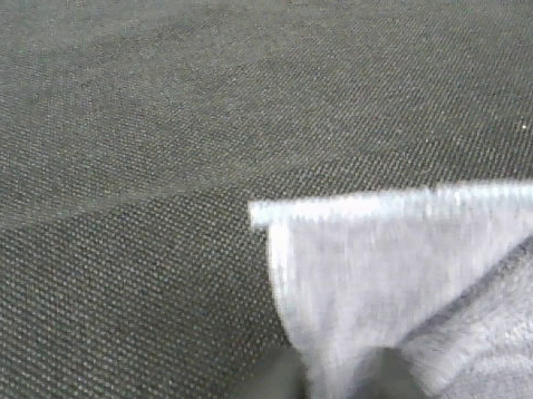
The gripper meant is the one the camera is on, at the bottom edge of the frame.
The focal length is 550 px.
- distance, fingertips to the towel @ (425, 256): 4.2 cm
